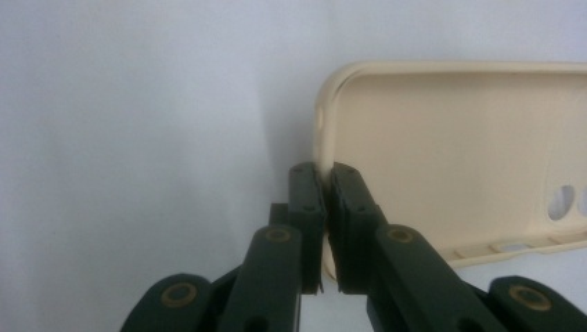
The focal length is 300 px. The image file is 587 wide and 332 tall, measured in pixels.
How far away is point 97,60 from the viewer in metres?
0.117

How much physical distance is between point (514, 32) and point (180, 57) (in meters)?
0.166

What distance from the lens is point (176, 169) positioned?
0.409 ft

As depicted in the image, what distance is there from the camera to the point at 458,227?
0.359ft

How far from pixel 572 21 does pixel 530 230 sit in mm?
126

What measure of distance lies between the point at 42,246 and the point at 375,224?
0.127 meters

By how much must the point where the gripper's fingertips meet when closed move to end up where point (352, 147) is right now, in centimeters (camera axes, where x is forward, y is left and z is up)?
(-1.8, -1.0, 1.2)

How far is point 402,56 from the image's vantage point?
5.64 inches

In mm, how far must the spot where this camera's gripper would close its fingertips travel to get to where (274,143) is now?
31

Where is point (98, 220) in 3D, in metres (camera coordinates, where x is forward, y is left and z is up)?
(0.119, 0.077, -0.022)

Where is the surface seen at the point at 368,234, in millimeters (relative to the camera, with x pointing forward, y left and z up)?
(66, -17, -15)

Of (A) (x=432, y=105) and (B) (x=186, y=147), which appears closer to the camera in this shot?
(A) (x=432, y=105)

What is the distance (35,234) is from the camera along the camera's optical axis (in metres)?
0.115

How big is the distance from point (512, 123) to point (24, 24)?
0.588ft

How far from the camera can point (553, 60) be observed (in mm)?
160

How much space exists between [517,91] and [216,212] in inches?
4.74

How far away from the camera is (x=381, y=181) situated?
9.8 centimetres

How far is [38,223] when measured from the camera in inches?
4.52

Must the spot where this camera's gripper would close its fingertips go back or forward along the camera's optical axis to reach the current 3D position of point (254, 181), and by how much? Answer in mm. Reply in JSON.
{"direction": "forward", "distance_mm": 19}

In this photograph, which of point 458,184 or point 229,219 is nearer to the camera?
point 458,184

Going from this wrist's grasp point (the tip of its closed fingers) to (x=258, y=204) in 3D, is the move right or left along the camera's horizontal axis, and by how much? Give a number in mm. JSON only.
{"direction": "left", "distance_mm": 24}

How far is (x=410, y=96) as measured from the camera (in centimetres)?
9.4

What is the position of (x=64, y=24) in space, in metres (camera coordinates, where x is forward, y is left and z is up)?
(0.114, 0.087, 0.054)

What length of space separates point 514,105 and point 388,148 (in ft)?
0.157

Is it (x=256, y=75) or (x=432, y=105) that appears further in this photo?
(x=256, y=75)
